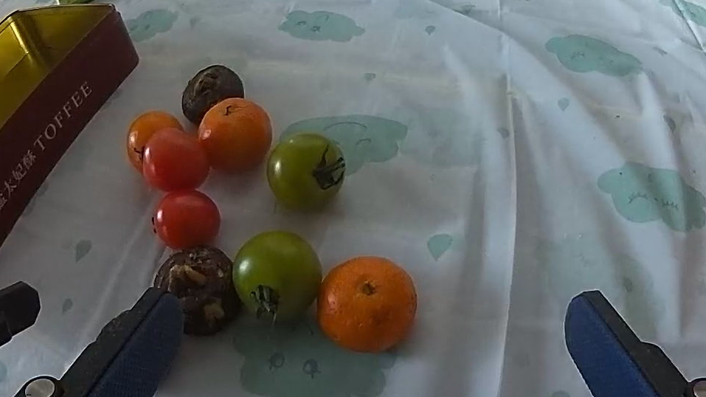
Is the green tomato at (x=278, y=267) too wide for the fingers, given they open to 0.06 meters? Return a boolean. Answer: false
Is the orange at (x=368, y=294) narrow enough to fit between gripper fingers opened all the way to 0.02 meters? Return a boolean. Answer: false
